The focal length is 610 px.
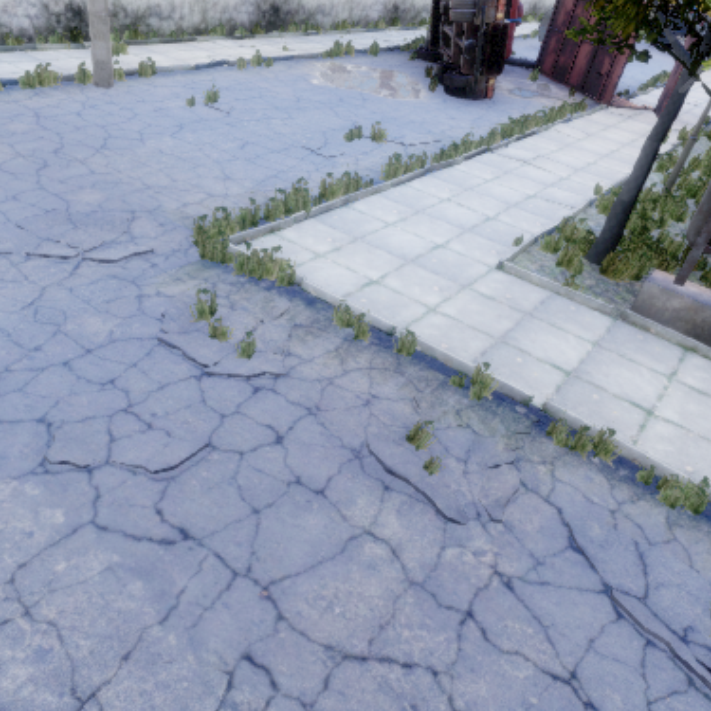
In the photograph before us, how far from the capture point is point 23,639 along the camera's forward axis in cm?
383

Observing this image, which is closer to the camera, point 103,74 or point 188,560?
point 188,560

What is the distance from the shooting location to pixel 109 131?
12.5 meters

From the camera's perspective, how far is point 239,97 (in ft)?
53.7

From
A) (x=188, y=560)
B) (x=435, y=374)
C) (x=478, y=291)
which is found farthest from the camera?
(x=478, y=291)

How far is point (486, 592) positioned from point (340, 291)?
4848 millimetres

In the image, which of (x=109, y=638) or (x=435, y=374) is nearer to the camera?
(x=109, y=638)

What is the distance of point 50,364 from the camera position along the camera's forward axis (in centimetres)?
622

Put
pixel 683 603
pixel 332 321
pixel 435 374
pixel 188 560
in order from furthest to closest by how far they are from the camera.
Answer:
1. pixel 332 321
2. pixel 435 374
3. pixel 683 603
4. pixel 188 560

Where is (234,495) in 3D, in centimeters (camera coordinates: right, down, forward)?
(-109, 125, 521)

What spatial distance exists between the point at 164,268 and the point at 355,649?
5873 millimetres

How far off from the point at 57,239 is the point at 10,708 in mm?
6604

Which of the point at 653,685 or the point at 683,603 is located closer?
the point at 653,685

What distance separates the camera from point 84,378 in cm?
614

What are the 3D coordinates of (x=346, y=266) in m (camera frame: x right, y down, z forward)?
(-0.18, -1.31, 9.27)

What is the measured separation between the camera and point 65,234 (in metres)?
8.62

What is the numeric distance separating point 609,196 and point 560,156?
3.52m

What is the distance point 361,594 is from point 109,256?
589 centimetres

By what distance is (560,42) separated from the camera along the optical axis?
25.3 m

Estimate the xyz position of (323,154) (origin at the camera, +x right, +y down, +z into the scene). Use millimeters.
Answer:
(-752, -4273, 13402)

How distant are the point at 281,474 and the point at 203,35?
69.9ft

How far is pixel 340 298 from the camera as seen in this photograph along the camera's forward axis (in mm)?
8141

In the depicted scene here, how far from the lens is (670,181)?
574 inches
